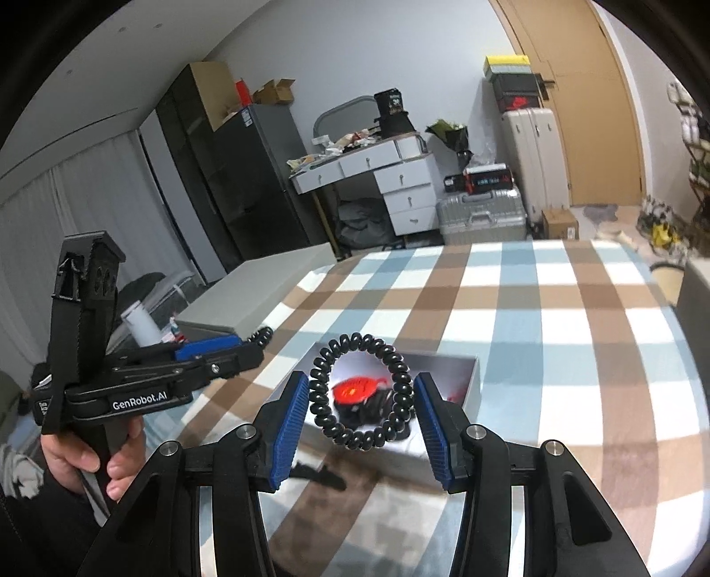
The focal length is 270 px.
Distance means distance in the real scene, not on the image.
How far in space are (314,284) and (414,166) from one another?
1.243 m

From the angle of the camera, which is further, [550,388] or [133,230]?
[133,230]

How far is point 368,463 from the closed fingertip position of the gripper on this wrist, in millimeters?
118

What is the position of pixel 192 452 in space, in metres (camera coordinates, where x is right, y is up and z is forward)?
(-0.054, -0.045, 0.065)

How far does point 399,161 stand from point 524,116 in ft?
2.665

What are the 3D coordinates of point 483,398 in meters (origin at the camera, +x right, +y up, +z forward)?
(0.118, -0.089, 0.239)

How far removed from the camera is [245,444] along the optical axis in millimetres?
69

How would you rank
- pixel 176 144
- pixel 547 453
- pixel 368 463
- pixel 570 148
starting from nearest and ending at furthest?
pixel 547 453 → pixel 368 463 → pixel 570 148 → pixel 176 144

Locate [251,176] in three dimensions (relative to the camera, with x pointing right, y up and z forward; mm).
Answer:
(-875, 1036, 1857)

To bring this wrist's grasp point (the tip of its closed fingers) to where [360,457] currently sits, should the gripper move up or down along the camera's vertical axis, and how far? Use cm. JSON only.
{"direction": "down", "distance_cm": 8.6}

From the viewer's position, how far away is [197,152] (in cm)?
193.9

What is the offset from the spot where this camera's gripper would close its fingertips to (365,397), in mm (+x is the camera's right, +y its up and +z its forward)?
(2, -41, 98)

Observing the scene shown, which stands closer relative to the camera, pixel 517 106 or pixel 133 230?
pixel 517 106

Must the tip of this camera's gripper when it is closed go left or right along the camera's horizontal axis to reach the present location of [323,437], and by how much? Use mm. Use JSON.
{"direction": "left", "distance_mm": 34}

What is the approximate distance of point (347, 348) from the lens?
13.2 centimetres

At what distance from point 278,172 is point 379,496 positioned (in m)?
2.068

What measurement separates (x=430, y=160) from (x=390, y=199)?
37.6 centimetres

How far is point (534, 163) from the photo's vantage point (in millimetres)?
1124

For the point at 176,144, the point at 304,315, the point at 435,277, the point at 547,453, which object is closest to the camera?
the point at 547,453

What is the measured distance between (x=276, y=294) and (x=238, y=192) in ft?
6.433

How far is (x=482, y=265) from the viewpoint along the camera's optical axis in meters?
0.445

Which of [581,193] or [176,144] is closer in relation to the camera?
[581,193]

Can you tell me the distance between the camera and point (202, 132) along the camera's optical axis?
179.4 cm

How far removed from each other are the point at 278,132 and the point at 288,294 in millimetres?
1856

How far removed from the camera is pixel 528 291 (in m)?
0.342

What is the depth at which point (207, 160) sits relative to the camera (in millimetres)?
1960

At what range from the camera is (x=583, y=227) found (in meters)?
1.242
